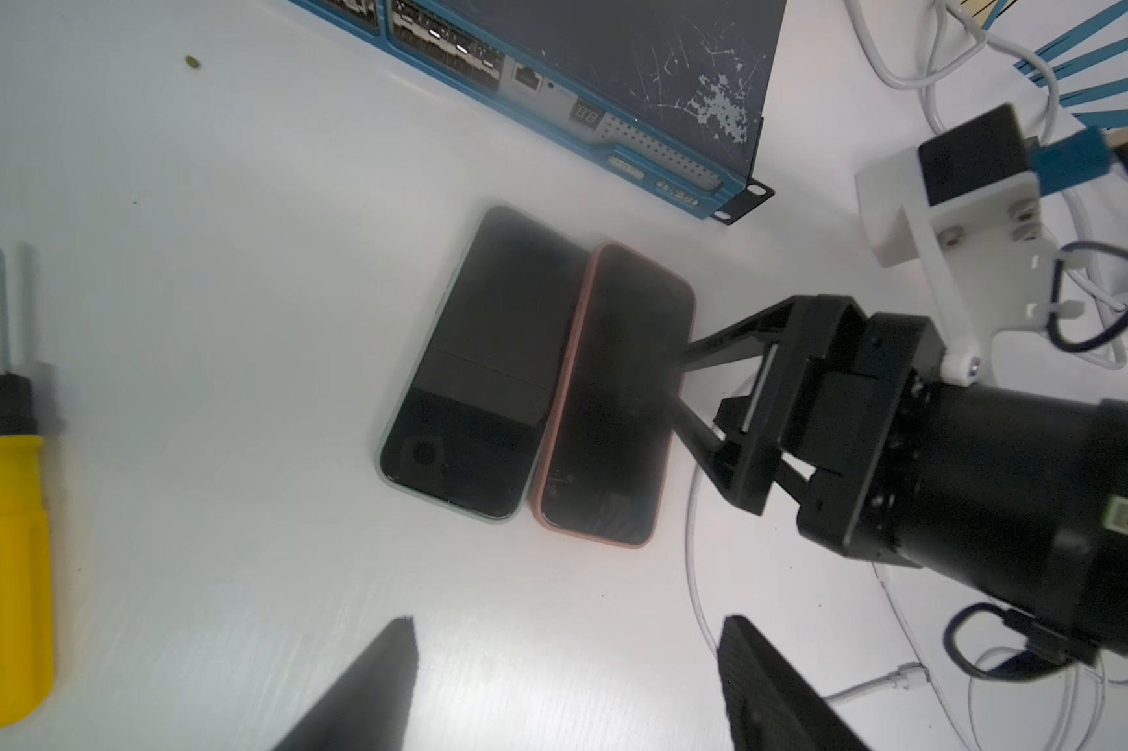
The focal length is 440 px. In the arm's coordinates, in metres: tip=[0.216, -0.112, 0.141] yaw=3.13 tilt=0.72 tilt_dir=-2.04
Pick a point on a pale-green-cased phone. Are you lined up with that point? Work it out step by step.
Pale-green-cased phone: pixel (483, 377)
Where the gripper would land if it went straight down: (470, 537)
Gap right in the picture ≈ 0.003 m
Gap up in the picture ≈ 0.073 m
Picture right, in the arm's axes = (cos(yaw), sin(yaw)) = (cos(3.13), sin(3.13)) = (-1.000, 0.012)
Picture up, in the arm's axes = (-sin(yaw), cos(yaw)) = (-0.012, -1.000)
Move = gap right × picture right + gap up × picture up = 0.003 × (-1.000, 0.012) + 0.073 × (-0.012, -1.000) = (-0.004, -0.073) m
Target = tip + move = (0.216, -0.112) + (-0.004, -0.073) = (0.212, -0.185) m
Distance to move = √((-0.004)² + (-0.073)²) = 0.073 m
Lined up (within 0.02 m)? 0.073 ≥ 0.02, so no
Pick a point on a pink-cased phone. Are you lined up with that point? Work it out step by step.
Pink-cased phone: pixel (611, 439)
Where the gripper would land if it went straight down: (470, 537)
Gap right in the picture ≈ 0.072 m
Gap up in the picture ≈ 0.046 m
Picture right, in the arm's axes = (cos(yaw), sin(yaw)) = (cos(3.13), sin(3.13)) = (-1.000, 0.012)
Picture up, in the arm's axes = (-sin(yaw), cos(yaw)) = (-0.012, -1.000)
Move = gap right × picture right + gap up × picture up = 0.072 × (-1.000, 0.012) + 0.046 × (-0.012, -1.000) = (-0.073, -0.045) m
Target = tip + move = (0.216, -0.112) + (-0.073, -0.045) = (0.143, -0.157) m
Distance to move = √((-0.073)² + (-0.045)²) = 0.086 m
Lined up (within 0.02 m)? 0.086 ≥ 0.02, so no
